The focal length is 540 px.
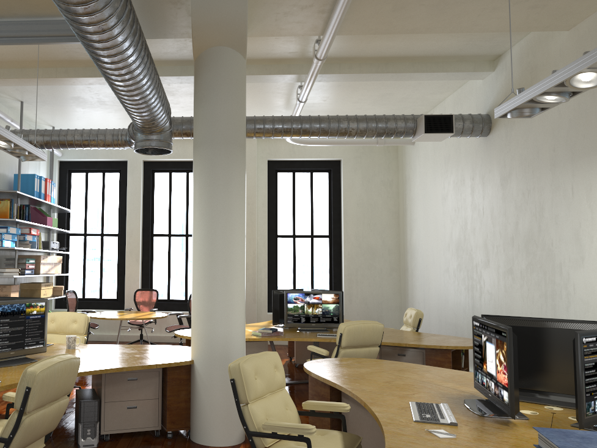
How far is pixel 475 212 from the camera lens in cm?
853

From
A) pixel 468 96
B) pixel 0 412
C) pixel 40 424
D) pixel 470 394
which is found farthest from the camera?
pixel 468 96

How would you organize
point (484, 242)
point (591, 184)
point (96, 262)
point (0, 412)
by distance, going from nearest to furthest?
point (0, 412) < point (591, 184) < point (484, 242) < point (96, 262)

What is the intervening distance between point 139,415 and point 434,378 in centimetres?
260

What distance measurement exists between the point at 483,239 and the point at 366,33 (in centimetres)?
363

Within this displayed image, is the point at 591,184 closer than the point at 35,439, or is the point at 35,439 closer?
the point at 35,439

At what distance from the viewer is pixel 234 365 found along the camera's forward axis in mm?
3502

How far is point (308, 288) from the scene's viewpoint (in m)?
19.8

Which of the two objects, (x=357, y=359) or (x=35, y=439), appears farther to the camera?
(x=357, y=359)

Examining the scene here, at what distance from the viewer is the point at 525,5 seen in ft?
18.8

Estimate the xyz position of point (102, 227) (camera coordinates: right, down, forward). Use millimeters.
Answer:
(-4343, 82, 11554)

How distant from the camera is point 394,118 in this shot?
7.93m

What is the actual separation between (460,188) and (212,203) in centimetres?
520

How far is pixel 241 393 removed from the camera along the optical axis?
346 centimetres

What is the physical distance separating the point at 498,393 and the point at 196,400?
102 inches

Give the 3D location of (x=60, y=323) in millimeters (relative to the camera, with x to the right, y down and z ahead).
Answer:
(-2948, 1255, 6373)

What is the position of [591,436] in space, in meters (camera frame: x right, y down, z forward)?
(1.12, 0.83, 2.39)

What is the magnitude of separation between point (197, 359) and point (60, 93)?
5.66 meters

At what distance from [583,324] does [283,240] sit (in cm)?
1579

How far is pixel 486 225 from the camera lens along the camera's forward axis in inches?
323

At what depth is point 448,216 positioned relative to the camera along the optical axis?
31.1 feet

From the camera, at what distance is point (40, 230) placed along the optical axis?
1012 cm

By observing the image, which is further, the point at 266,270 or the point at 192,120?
the point at 266,270
